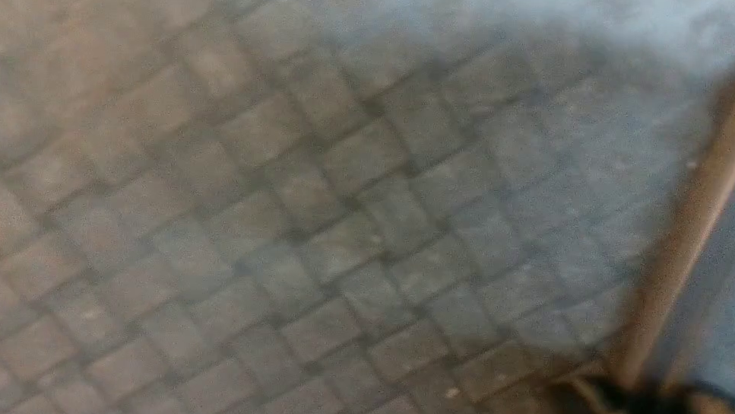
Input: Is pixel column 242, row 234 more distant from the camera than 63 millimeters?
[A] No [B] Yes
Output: [B]
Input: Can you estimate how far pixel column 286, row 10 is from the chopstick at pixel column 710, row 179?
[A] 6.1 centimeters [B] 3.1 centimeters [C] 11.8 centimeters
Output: [A]
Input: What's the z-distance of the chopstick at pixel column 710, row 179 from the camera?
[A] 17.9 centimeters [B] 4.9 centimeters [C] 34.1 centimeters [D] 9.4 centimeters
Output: [D]
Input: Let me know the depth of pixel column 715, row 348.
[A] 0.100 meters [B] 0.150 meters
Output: [A]
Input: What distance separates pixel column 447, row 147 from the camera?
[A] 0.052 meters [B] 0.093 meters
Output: [B]
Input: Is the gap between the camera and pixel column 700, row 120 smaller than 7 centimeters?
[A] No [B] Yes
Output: [A]
